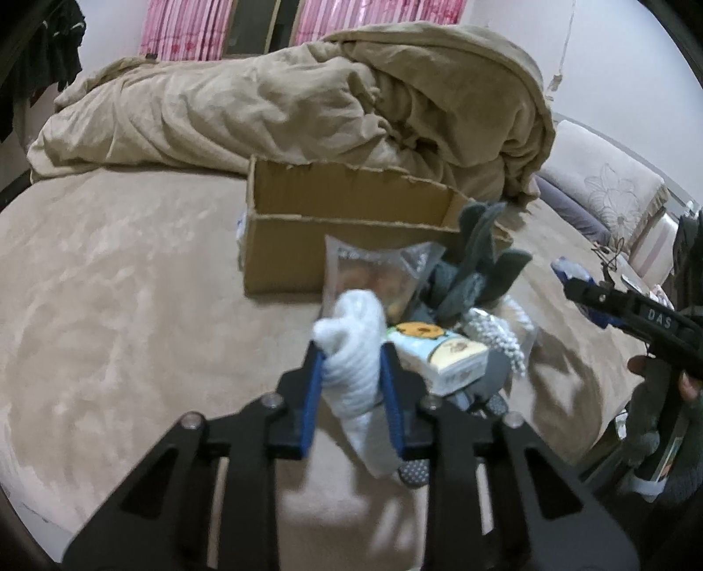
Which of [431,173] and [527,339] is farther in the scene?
[431,173]

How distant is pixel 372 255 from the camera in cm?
16.0

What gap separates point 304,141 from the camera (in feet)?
1.16

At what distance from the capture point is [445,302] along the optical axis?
0.646 ft

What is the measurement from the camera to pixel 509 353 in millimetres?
184

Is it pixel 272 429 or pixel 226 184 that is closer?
pixel 272 429

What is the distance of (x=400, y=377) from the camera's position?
9.6 centimetres

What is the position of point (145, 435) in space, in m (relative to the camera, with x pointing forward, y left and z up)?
(0.100, 0.114, -0.084)

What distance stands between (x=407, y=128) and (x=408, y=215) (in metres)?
0.22

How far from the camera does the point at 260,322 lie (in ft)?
0.59

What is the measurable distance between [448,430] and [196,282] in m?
0.20

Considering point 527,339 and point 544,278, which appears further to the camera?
point 544,278

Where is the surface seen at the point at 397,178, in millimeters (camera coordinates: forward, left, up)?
(294, -55, 124)

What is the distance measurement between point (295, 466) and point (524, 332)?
0.21m

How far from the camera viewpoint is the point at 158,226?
0.23 m

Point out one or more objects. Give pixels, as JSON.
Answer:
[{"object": "cardboard box", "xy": [347, 237]}]

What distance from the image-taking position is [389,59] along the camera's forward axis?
12.74 inches

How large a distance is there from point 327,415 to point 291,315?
7.7 centimetres
